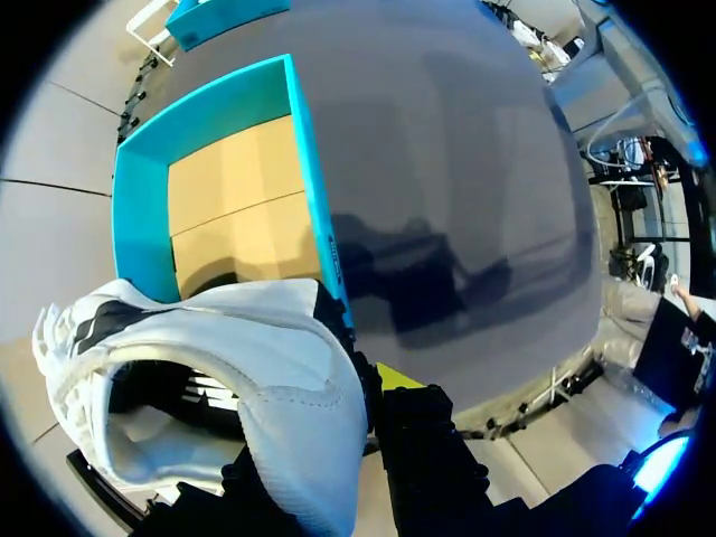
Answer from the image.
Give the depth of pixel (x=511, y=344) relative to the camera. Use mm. 366 mm
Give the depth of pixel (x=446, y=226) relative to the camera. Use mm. 343 mm
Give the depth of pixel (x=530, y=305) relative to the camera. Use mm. 360 mm
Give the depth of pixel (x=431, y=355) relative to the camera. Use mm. 362 mm
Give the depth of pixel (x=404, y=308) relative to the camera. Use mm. 353 mm
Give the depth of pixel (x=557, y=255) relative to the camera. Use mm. 352 mm
